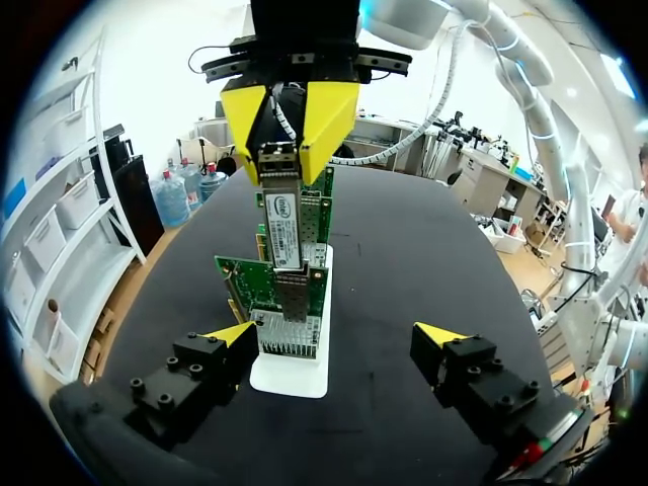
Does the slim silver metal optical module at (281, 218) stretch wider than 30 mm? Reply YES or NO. NO
